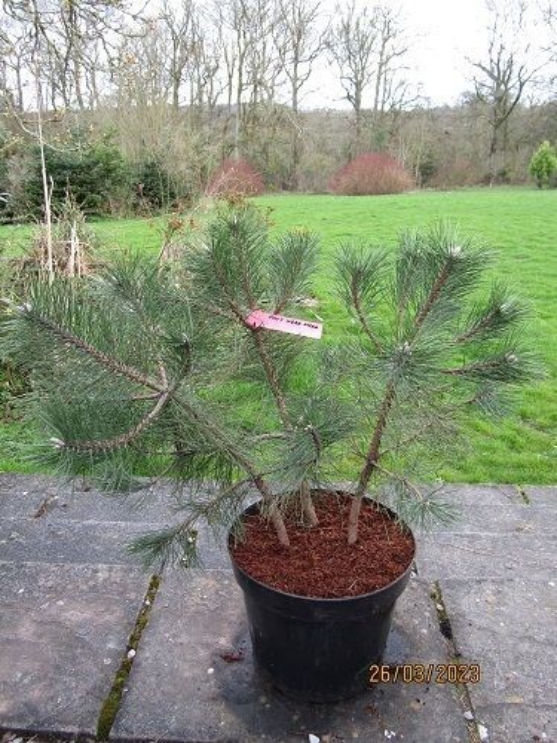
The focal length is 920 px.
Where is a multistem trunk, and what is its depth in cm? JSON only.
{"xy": [383, 415], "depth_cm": 162.5}
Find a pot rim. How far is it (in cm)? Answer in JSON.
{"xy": [324, 598], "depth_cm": 164.5}
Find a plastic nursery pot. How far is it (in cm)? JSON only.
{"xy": [318, 635], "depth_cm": 167.3}
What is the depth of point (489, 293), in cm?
162.8
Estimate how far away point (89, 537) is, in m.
2.267
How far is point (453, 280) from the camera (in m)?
1.520
